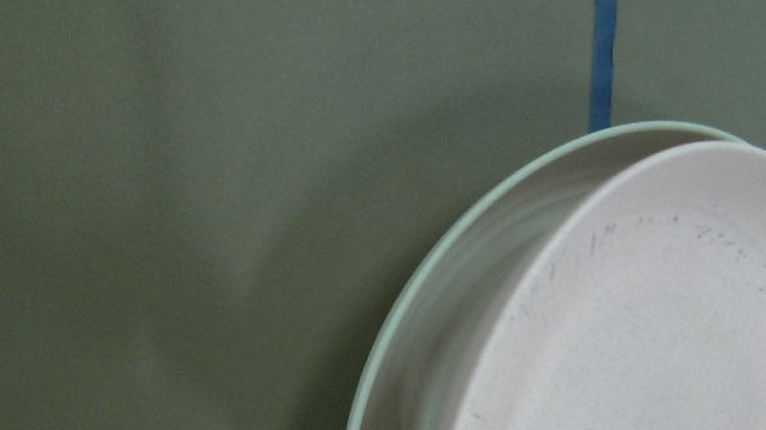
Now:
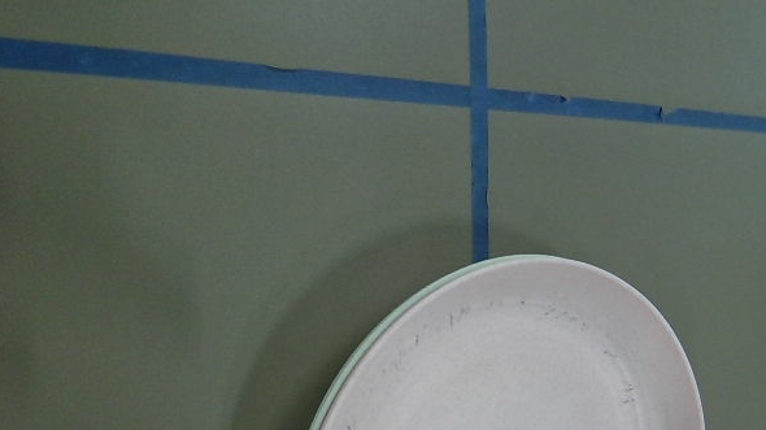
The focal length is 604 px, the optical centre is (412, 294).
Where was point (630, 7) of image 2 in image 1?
out of view
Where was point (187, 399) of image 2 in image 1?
[204, 304]
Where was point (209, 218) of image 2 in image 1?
[234, 42]
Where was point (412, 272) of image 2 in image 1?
[512, 145]
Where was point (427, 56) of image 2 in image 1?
out of view
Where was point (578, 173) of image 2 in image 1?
[735, 25]
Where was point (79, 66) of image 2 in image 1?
out of view
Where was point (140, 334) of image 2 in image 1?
[136, 207]
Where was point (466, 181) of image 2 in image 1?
[591, 20]
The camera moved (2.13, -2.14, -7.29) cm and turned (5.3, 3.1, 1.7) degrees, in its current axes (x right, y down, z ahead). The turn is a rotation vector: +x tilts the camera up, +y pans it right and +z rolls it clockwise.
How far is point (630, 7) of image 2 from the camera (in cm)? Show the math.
Same point in image 1: out of view, so can't triangulate
Depth by eye: about 32.9 cm
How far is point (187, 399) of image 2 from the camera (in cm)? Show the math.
Same point in image 1: (204, 304)
Lens distortion: small
With the camera's turn undone = (204, 304) rotated by (-5.3, -3.1, -1.7) degrees = (166, 368)
Shift in y = 368 - 399 = -31 px
Pixels from centre = 368 - 294 = 74 px
Depth = (focal length * move down - pixels from centre * move ahead) / shift = (604 * (-2.14) - 74 * (-7.29)) / (-31) = (-1292.56 - (-539.46)) / (-31) = -753.1 / (-31) = 24.3 cm
